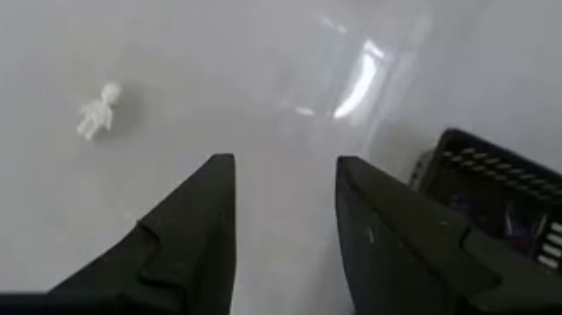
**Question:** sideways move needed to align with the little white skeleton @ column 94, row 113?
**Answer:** Around 9.4 centimetres left.

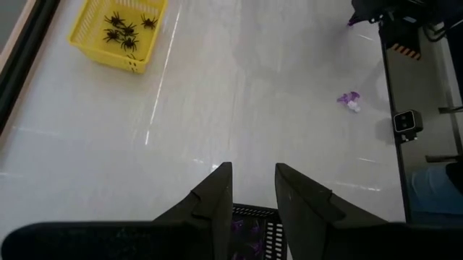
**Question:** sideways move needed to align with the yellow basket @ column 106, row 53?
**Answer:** Around 19.9 centimetres left.

